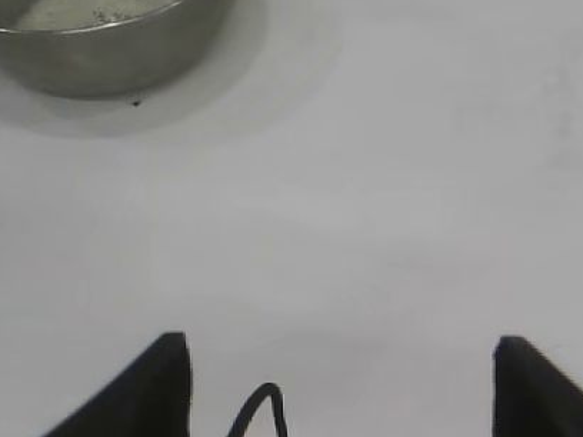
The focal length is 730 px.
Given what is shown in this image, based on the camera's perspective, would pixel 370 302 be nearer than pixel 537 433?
No

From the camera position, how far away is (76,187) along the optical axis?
0.432 m

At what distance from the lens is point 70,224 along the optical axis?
0.416m

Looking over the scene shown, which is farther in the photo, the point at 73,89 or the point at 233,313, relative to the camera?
the point at 73,89

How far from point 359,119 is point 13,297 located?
22.1 centimetres

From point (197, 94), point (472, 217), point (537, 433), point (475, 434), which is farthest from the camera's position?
point (197, 94)

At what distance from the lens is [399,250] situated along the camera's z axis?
1.298ft

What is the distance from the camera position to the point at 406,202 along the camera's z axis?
0.416m

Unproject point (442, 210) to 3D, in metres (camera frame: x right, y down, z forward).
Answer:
(0.085, -0.004, 0.410)

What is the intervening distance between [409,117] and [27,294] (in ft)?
0.791

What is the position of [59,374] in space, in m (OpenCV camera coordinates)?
(-0.110, 0.074, 0.362)

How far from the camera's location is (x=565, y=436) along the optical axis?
89 millimetres

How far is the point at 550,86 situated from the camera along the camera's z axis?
1.534 ft

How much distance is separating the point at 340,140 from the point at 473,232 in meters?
0.101

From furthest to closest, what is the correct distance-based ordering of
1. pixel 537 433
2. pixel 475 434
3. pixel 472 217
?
pixel 472 217
pixel 475 434
pixel 537 433

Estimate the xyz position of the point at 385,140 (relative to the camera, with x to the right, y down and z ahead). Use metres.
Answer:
(0.057, -0.048, 0.445)

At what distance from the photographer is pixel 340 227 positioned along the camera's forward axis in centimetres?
40.7

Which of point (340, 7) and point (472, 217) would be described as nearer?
point (472, 217)

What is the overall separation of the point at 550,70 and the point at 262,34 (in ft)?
0.650

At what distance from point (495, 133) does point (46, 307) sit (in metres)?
0.274

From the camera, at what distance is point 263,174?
0.432 m

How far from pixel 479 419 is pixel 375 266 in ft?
0.311

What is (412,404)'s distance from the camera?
1.128 feet
